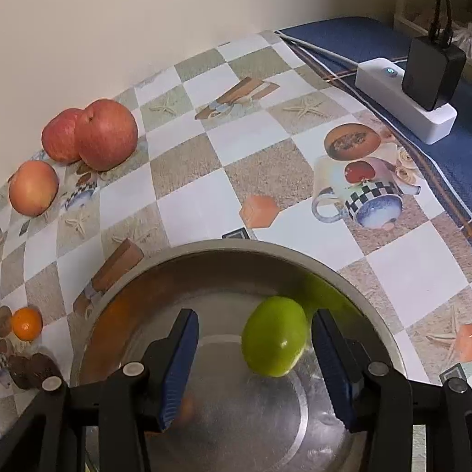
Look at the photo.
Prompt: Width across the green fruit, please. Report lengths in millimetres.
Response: 37 mm

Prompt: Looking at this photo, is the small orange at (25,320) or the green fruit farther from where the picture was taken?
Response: the small orange

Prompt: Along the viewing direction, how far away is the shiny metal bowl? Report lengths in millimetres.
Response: 153 mm

